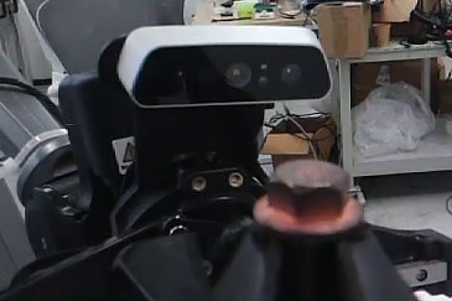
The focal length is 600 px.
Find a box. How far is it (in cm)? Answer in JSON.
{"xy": [344, 21], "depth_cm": 223.0}
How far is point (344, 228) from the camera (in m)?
0.104
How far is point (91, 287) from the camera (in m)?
0.176
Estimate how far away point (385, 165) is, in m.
2.488
